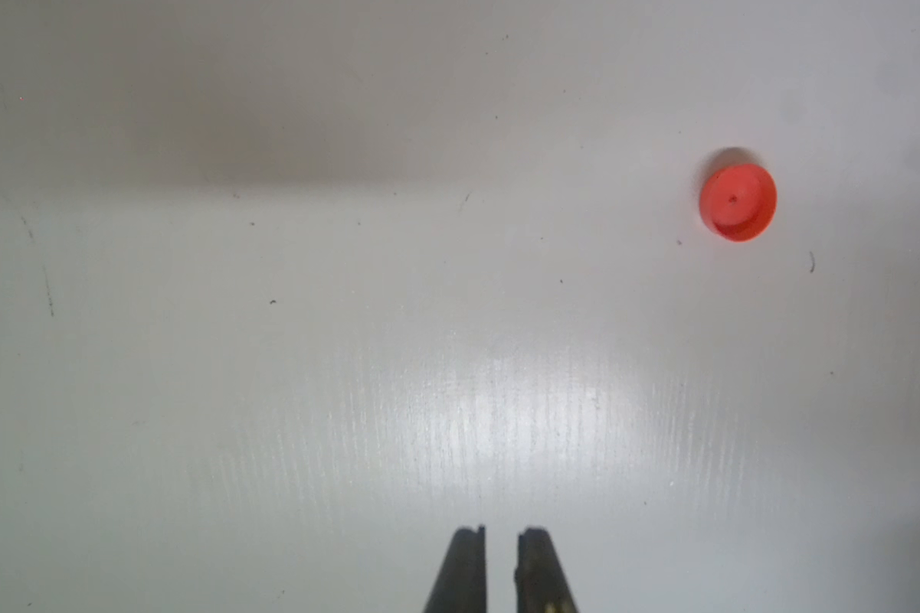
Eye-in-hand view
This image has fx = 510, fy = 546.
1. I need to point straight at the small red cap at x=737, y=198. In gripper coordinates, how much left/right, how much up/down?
8.6 centimeters to the right, 2.3 centimeters up
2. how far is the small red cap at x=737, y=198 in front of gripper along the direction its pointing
roughly 11.7 centimeters
